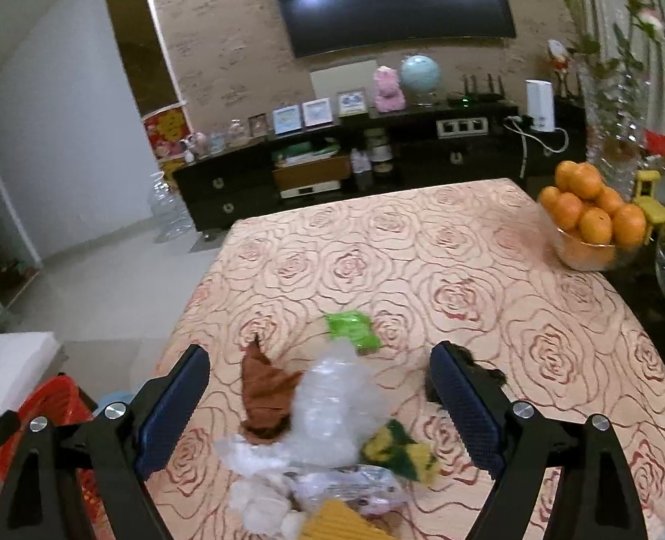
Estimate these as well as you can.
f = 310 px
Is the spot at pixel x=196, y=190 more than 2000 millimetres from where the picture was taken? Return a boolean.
False
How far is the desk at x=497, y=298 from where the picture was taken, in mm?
344 millimetres.
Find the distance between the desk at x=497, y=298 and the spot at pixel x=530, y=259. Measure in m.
0.10 metres.
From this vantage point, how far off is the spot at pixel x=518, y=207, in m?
0.49 metres.
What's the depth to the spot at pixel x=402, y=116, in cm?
117 centimetres.
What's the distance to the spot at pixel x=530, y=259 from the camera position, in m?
0.38 metres.
